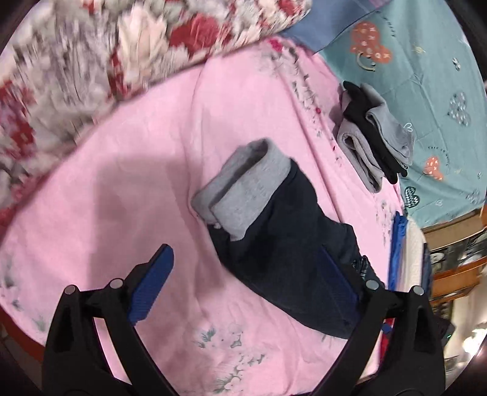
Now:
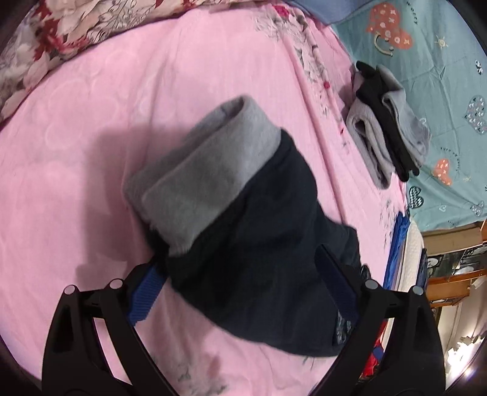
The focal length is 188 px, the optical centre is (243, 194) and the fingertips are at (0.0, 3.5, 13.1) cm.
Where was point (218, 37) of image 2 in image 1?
[233, 83]
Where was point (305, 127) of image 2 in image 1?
[304, 149]
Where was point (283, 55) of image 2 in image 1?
[282, 91]
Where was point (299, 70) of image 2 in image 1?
[296, 102]
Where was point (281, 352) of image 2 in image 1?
[304, 327]
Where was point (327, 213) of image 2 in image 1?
[327, 215]
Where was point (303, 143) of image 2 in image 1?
[304, 162]
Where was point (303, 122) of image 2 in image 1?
[302, 145]
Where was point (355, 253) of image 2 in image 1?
[353, 245]
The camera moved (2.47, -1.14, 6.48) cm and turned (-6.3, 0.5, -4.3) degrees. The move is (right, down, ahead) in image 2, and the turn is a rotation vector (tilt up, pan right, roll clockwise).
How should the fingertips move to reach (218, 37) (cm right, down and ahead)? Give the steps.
Match in image 1: (233, 83)
Lens distortion: too large to triangulate
Estimated depth ~ 15.9 cm
Right of the camera ~ -3.0 cm
Down from the camera ~ -18.1 cm
Offset = (right, down, depth) - fingertips = (-3.0, -18.1, 15.9) - (0.0, 3.5, 13.1) = (-3.0, -21.6, 2.8) cm
Between the fingers? no
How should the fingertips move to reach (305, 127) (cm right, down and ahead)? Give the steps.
Match in image 1: (304, 149)
Lens distortion: small
With the camera's turn undone = (304, 149) rotated by (6.3, -0.5, 4.3) degrees = (308, 132)
Disparity in y = 132 - 127 = 5 px, too small to triangulate
Estimated depth ~ 22.7 cm
Right of the camera ~ 8.1 cm
Down from the camera ~ -8.7 cm
Offset = (right, down, depth) - fingertips = (8.1, -8.7, 22.7) - (0.0, 3.5, 13.1) = (8.1, -12.2, 9.6) cm
Between the fingers? no
